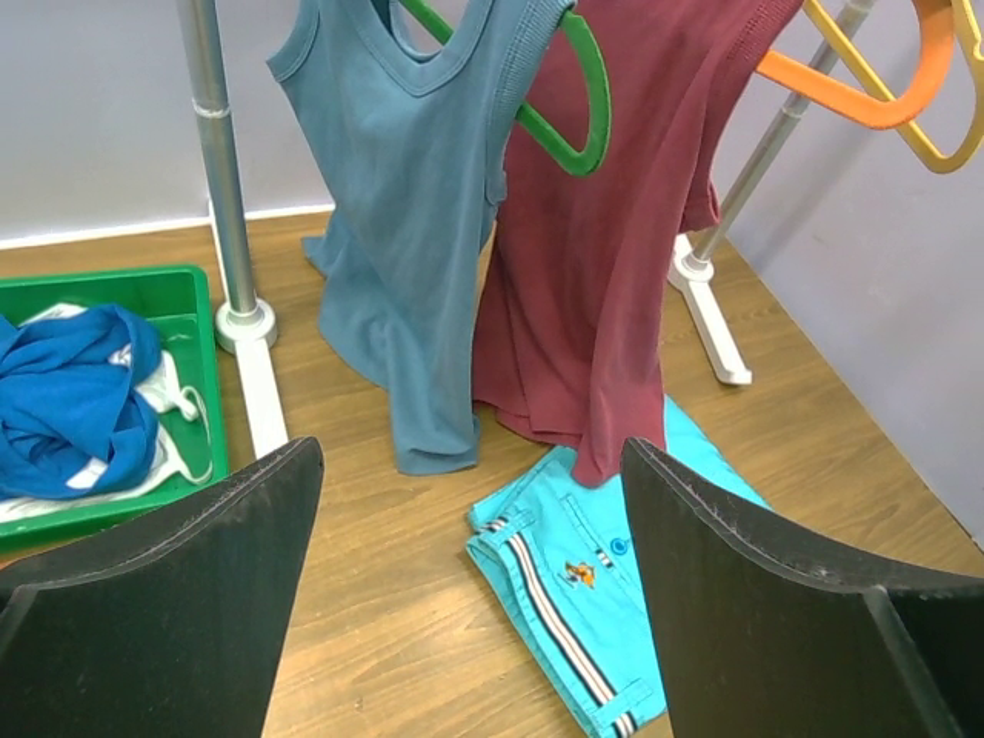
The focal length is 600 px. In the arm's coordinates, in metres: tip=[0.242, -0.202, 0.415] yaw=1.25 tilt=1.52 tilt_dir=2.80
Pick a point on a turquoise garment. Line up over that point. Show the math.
Turquoise garment: pixel (405, 126)
Where the gripper would land: (372, 702)
Error right in the image ≈ -0.033 m (as if seen from straight overhead; perspective puts the point's pixel right of the landing spot)
Error up in the image ≈ 0.317 m
Image right, in the arm's axes = (cos(yaw), sin(yaw)) = (cos(1.25), sin(1.25)) = (0.315, 0.949)
Image up, in the arm's axes = (-sin(yaw), cos(yaw)) = (-0.949, 0.315)
Move = error right × image right + error up × image up = -0.033 × (0.315, 0.949) + 0.317 × (-0.949, 0.315) = (-0.311, 0.069) m
Target = tip + move = (0.242, -0.202) + (-0.311, 0.069) = (-0.069, -0.133) m
Length of the move = √((-0.311)² + 0.069²) = 0.319 m
Lined up already (within 0.02 m)? 0.319 ≥ 0.02, so no
